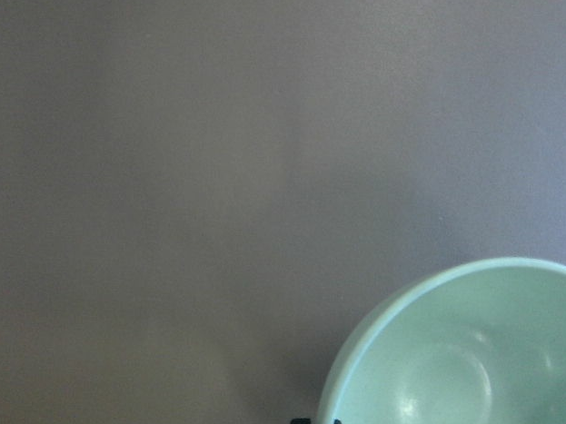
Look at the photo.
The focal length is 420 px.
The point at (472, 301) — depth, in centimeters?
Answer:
18.4
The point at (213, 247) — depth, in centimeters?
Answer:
19.9
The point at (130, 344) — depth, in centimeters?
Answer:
19.1
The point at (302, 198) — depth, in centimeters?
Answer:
20.7
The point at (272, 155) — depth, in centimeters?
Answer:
20.6
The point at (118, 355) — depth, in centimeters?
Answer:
19.0
